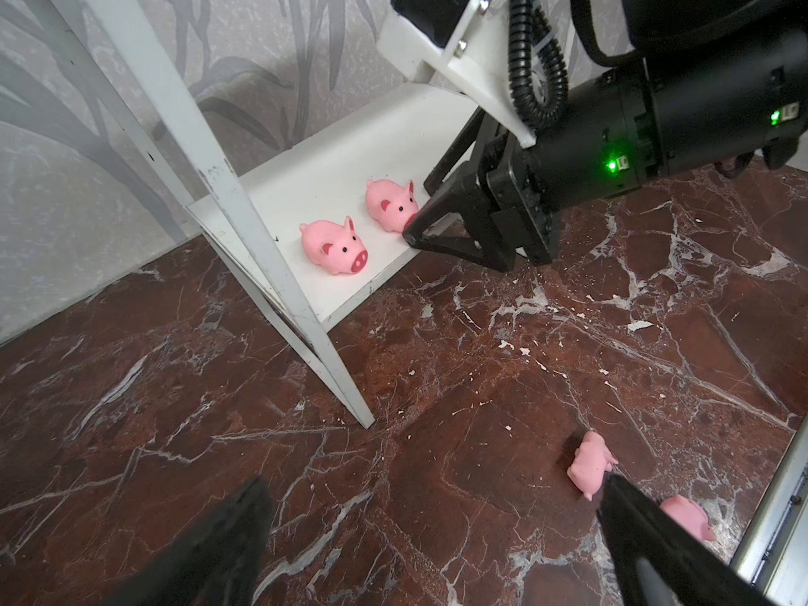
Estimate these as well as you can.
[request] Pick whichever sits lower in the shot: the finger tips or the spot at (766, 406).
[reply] the finger tips
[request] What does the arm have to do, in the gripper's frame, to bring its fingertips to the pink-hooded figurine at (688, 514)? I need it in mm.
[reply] right by 195 millimetres / down by 165 millimetres / forward by 100 millimetres
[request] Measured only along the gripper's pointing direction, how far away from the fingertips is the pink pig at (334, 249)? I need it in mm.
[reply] 157 millimetres
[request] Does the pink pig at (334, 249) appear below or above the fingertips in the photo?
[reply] above
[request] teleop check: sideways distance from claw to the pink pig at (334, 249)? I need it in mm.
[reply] left by 65 millimetres
